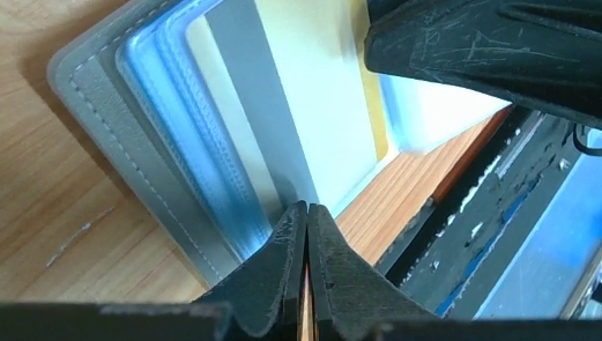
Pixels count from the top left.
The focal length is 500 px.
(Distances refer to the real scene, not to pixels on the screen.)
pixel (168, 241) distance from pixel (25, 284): 3.4 cm
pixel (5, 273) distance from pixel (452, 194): 21.8 cm
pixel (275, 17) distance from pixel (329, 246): 5.4 cm
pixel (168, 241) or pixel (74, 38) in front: pixel (74, 38)
